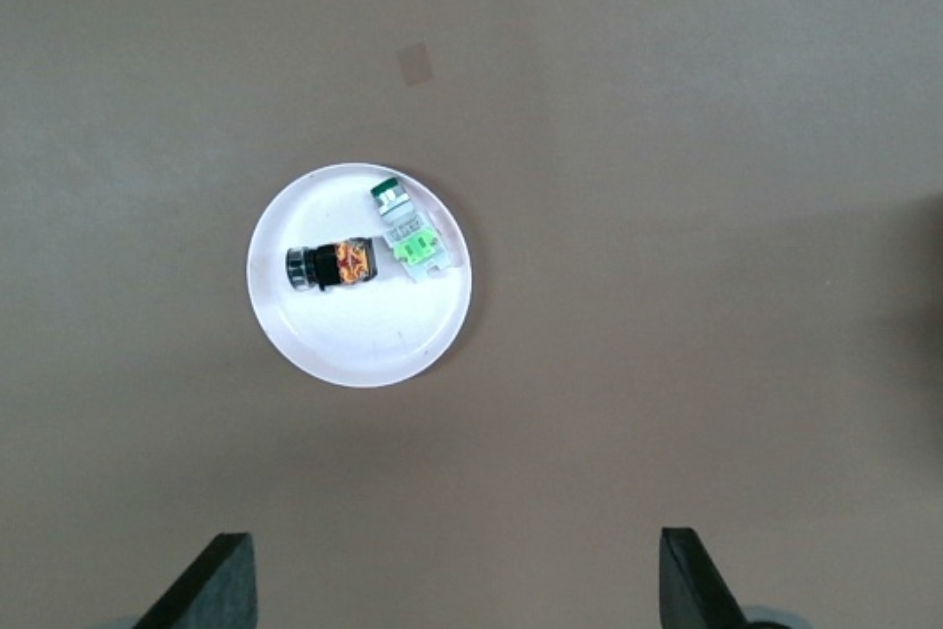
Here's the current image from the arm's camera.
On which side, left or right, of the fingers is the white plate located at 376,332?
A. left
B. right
A

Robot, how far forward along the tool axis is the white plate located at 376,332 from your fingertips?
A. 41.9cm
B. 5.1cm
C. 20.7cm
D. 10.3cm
A

